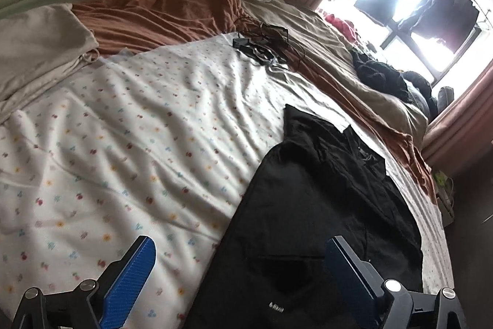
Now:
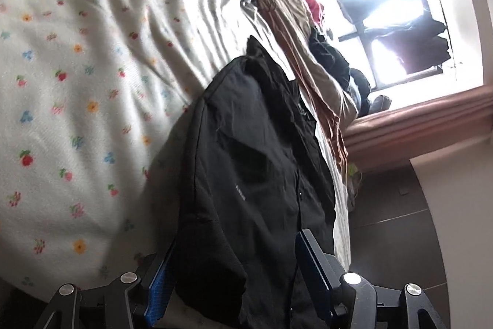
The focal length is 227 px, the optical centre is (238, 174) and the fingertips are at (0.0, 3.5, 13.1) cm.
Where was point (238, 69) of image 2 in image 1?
[269, 169]
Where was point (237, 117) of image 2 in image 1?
[272, 229]
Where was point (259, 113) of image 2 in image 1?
[304, 203]
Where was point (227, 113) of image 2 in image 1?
[258, 234]
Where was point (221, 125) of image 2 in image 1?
[251, 251]
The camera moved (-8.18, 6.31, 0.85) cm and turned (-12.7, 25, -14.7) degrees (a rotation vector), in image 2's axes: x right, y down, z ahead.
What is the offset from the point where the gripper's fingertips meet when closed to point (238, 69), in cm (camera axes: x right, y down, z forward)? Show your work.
In image 1: (269, 169)
Lens distortion: small
Without the rotation = (269, 169) rotated by (12.7, -25, 14.7) degrees = (175, 111)
Disparity in x = 175 - 238 = -63 px
Pixels from centre = 175 - 238 = -63 px
Depth = (focal length × move right - pixels from centre × move ahead) / disparity = (227 × (-8.18) - (-63) × 0.85) / (-63) = (-1856.86 - (-53.55)) / (-63) = -1803.31 / (-63) = 28.6 cm
Right of the camera ≈ 0.0 cm
Down from the camera ≈ -14.3 cm
From the fingertips = (right, down, depth) - fingertips = (0.0, -14.3, 28.6) - (0.0, 3.5, 13.1) = (0.0, -17.8, 15.5) cm
Between the fingers? no
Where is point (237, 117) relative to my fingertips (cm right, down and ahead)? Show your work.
In image 1: (272, 229)
Lens distortion: small
Without the rotation = (272, 229) rotated by (12.7, -25, 14.7) degrees = (163, 172)
Disparity in x = 163 - 237 = -74 px
Pixels from centre = 163 - 238 = -75 px
Depth = (focal length × move right - pixels from centre × move ahead) / disparity = (227 × (-8.18) - (-75) × 0.85) / (-74) = (-1856.86 - (-63.75)) / (-74) = -1793.11 / (-74) = 24.2 cm
Right of the camera ≈ -0.1 cm
Down from the camera ≈ -6.3 cm
From the fingertips = (right, down, depth) - fingertips = (-0.1, -6.3, 24.2) - (0.0, 3.5, 13.1) = (-0.1, -9.8, 11.1) cm
Between the fingers? no
